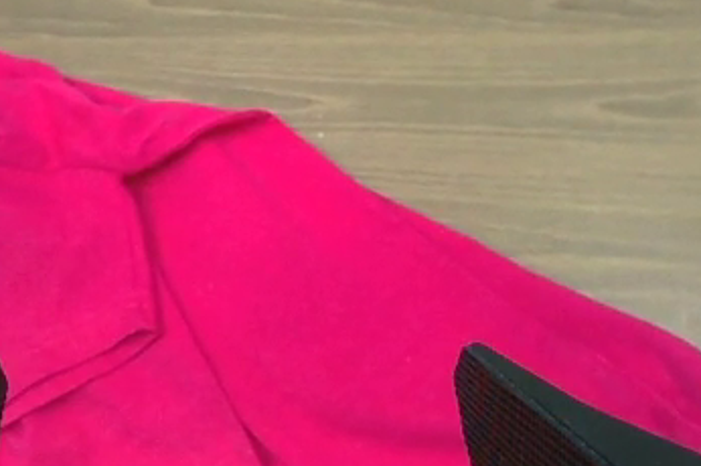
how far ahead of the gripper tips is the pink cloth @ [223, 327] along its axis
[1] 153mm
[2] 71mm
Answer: [1] 153mm
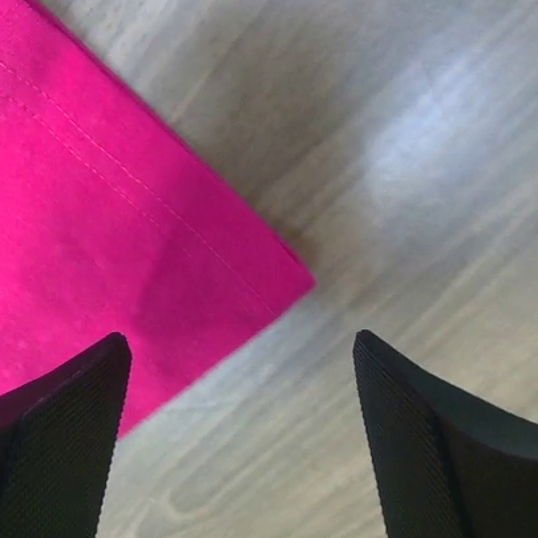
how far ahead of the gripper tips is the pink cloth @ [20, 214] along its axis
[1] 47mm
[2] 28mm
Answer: [2] 28mm
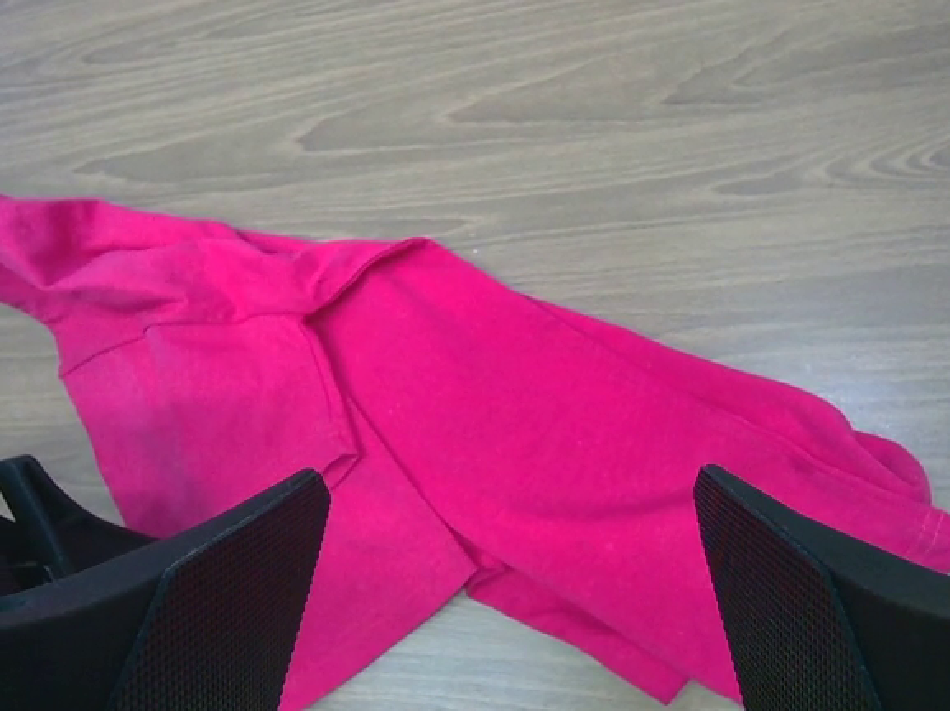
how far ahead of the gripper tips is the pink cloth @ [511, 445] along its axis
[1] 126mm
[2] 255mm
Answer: [1] 126mm
